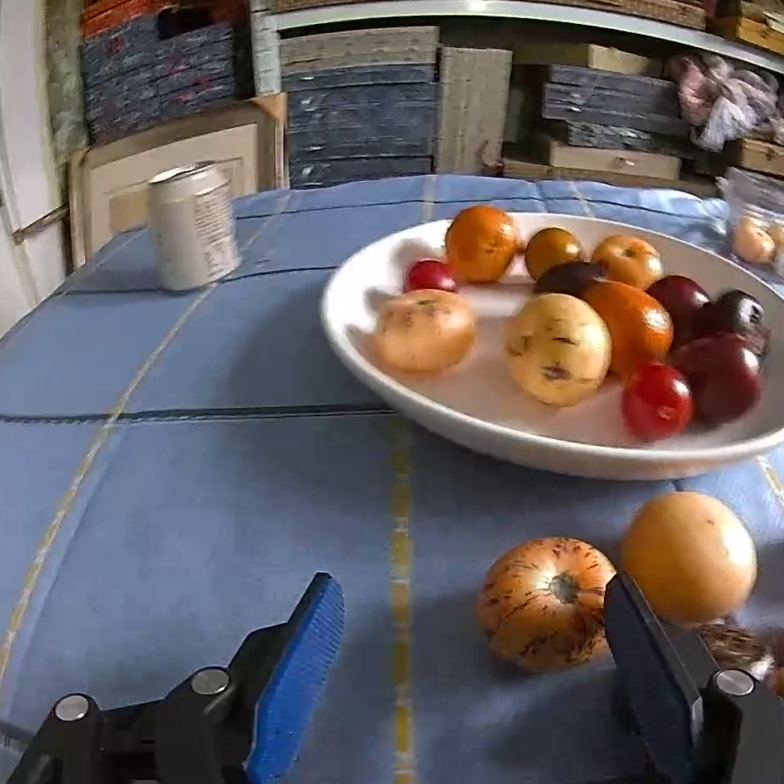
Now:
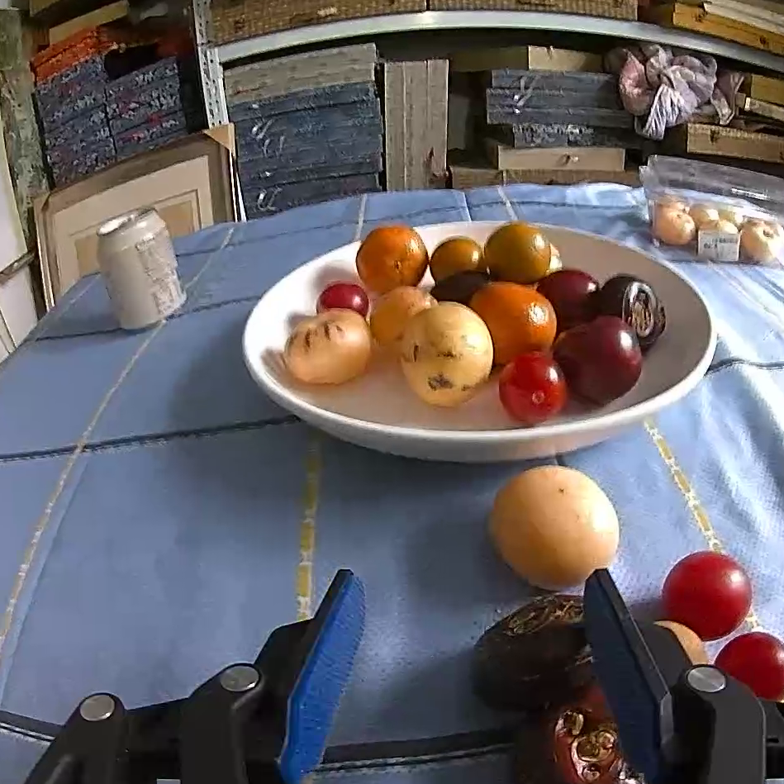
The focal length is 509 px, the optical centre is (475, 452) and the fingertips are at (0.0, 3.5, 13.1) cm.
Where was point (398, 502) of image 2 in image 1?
[505, 516]
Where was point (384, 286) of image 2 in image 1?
[472, 271]
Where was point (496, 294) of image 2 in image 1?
[612, 291]
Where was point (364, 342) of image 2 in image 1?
[468, 327]
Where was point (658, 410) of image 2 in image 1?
out of view
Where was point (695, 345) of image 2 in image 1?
out of view
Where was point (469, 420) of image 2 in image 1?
[576, 429]
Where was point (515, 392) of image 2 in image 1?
[639, 402]
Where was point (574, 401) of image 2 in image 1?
[693, 419]
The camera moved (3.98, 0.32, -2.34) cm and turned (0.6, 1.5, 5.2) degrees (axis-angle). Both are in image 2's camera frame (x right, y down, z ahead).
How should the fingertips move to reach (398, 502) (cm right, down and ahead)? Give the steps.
Match in image 1: (505, 516)
Lens distortion: small
Without the rotation = (505, 516) rotated by (-0.6, -1.5, -5.2) degrees = (498, 519)
Disparity in x = 498 - 398 = 100 px
Pixels from centre = 498 - 475 = 23 px
Depth = (focal length * move right - pixels from centre * move ahead) / disparity = (509 * 3.98 - 23 * (-2.34)) / 100 = (2025.82 - (-53.82)) / 100 = 2079.64 / 100 = 20.8 cm
Right of the camera = (x - centre x) * depth / focal length = (398 - 475) * 20.8 / 509 = -3.1 cm
Down from the camera = (y - centre y) * depth / focal length = (502 - 452) * 20.8 / 509 = 2.0 cm
Offset = (right, down, depth) - fingertips = (-3.1, 2.0, 20.8) - (0.0, 3.5, 13.1) = (-3.1, -1.5, 7.7) cm
Between the fingers? no
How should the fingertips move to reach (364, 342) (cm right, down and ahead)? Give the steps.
Match in image 1: (468, 327)
Lens distortion: small
Without the rotation = (468, 327) rotated by (-0.6, -1.5, -5.2) degrees = (444, 334)
Disparity in x = 444 - 364 = 80 px
Pixels from centre = 444 - 475 = -31 px
Depth = (focal length * move right - pixels from centre * move ahead) / disparity = (509 * 3.98 - (-31) * (-2.34)) / 80 = (2025.82 - 72.54) / 80 = 1953.28 / 80 = 24.4 cm
Right of the camera ≈ -5.5 cm
Down from the camera ≈ -5.5 cm
Offset = (right, down, depth) - fingertips = (-5.5, -5.5, 24.4) - (0.0, 3.5, 13.1) = (-5.5, -9.0, 11.3) cm
Between the fingers? no
